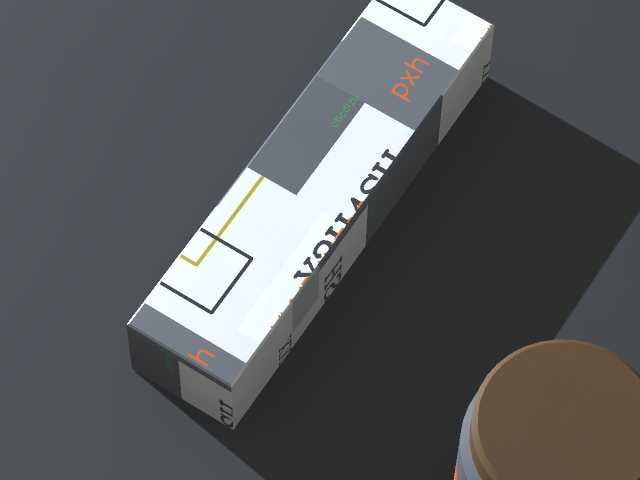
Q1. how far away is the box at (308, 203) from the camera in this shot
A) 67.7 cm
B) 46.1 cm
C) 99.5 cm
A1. C) 99.5 cm

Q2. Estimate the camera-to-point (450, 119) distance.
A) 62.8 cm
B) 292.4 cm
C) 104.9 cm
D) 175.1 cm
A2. C) 104.9 cm

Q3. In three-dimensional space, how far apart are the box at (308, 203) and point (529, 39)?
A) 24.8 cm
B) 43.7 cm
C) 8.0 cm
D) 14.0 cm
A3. D) 14.0 cm

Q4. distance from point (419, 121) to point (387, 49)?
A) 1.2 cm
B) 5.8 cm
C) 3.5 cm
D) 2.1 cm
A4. C) 3.5 cm

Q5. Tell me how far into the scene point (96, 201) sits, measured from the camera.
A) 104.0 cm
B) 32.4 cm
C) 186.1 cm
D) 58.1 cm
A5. A) 104.0 cm

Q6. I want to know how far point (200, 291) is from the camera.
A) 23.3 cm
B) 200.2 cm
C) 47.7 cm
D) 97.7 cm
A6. D) 97.7 cm

